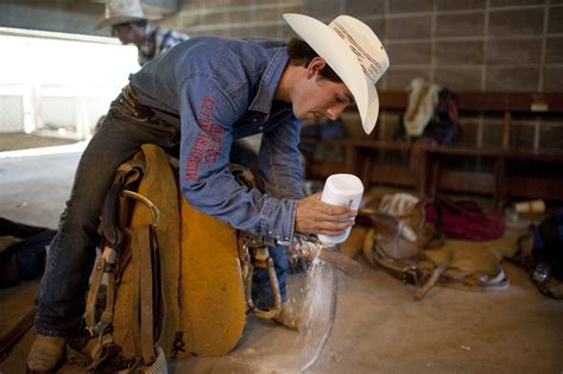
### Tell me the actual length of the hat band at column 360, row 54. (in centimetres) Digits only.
19

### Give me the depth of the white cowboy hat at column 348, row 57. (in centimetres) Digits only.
196

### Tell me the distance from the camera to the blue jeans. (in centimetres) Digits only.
219

